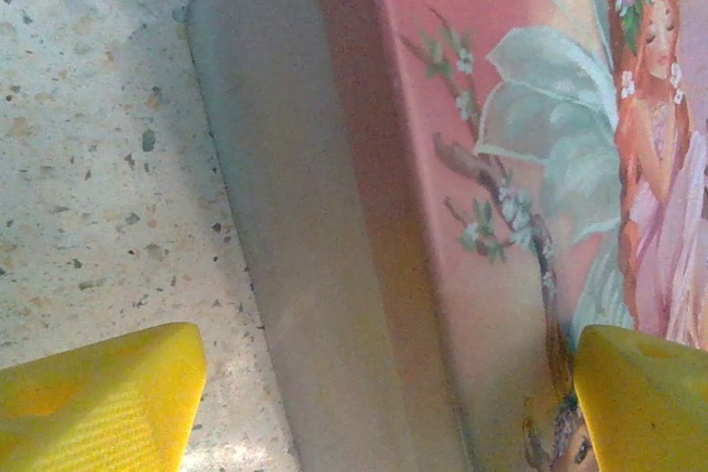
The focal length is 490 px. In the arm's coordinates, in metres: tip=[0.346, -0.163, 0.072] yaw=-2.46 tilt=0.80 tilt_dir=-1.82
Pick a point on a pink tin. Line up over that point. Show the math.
Pink tin: pixel (490, 89)
Going straight down, the gripper lands at: (388, 349)
Offset right in the picture: about 0.001 m
Offset up in the picture: about 0.048 m
Picture right, in the arm's axes = (cos(yaw), sin(yaw)) = (cos(-2.46), sin(-2.46)) = (-0.777, -0.630)
Picture up, in the arm's axes = (-sin(yaw), cos(yaw)) = (0.630, -0.777)
Move = offset right * picture right + offset up * picture up = 0.001 * (-0.777, -0.630) + 0.048 * (0.630, -0.777) = (0.029, -0.038) m
Target = tip + move = (0.346, -0.163) + (0.029, -0.038) = (0.375, -0.201) m
Length of the move = sqrt(0.029^2 + (-0.038)^2) = 0.048 m
Lined up before the move (within 0.02 m)? 0.048 >= 0.02, so no
